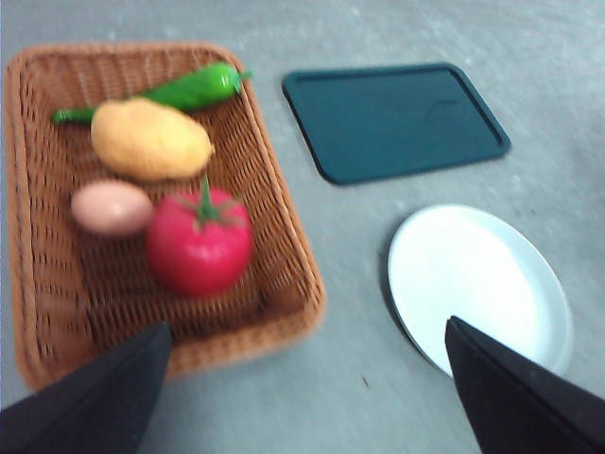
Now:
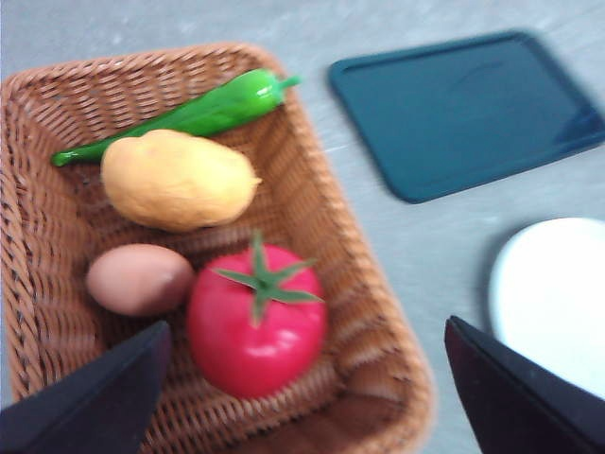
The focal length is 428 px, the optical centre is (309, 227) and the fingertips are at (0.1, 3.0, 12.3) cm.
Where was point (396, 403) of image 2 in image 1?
[296, 306]
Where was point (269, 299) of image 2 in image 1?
[209, 221]
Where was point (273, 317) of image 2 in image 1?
[211, 232]
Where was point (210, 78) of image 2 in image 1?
[184, 69]
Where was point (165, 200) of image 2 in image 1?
[139, 150]
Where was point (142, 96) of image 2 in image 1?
[128, 78]
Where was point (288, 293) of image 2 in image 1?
[224, 219]
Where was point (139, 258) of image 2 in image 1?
[114, 192]
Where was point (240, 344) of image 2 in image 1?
[185, 248]
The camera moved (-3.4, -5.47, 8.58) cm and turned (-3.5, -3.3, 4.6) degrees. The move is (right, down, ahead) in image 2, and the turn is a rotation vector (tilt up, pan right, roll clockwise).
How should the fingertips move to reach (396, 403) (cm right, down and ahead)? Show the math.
Match in image 1: (296, 306)
Lens distortion: small
Corrected for the turn = (296, 306) rotated by (3.5, 3.3, -4.6) degrees = (326, 279)
Disparity in y = 279 - 403 = -124 px
Pixels from centre = 279 - 227 = 52 px
Depth = (focal length × move down - pixels from centre × move ahead) / disparity = (428 × (-5.47) - 52 × 8.58) / (-124) = (-2341.16 - 446.16) / (-124) = -2787.32 / (-124) = 22.5 cm
Right of the camera = (x - centre x) × depth / focal length = (396 - 309) × 22.5 / 428 = 4.6 cm
Down from the camera = (y - centre y) × depth / focal length = (403 - 227) × 22.5 / 428 = 9.3 cm
From the fingertips = (right, down, depth) - fingertips = (4.6, 9.3, 22.5) - (0.1, 3.0, 12.3) = (4.5, 6.3, 10.2) cm
Between the fingers? no
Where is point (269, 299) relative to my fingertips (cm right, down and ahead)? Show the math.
Match in image 1: (209, 221)
Lens distortion: small
Corrected for the turn = (209, 221) rotated by (3.5, 3.3, -4.6) degrees = (233, 202)
Disparity in y = 202 - 299 = -97 px
Pixels from centre = 202 - 227 = -25 px
Depth = (focal length × move down - pixels from centre × move ahead) / disparity = (428 × (-5.47) - (-25) × 8.58) / (-97) = (-2341.16 - (-214.5)) / (-97) = -2126.66 / (-97) = 21.9 cm
Right of the camera = (x - centre x) × depth / focal length = (269 - 309) × 21.9 / 428 = -2.0 cm
Down from the camera = (y - centre y) × depth / focal length = (299 - 227) × 21.9 / 428 = 3.7 cm
From the fingertips = (right, down, depth) - fingertips = (-2.0, 3.7, 21.9) - (0.1, 3.0, 12.3) = (-2.1, 0.7, 9.6) cm
Between the fingers? no
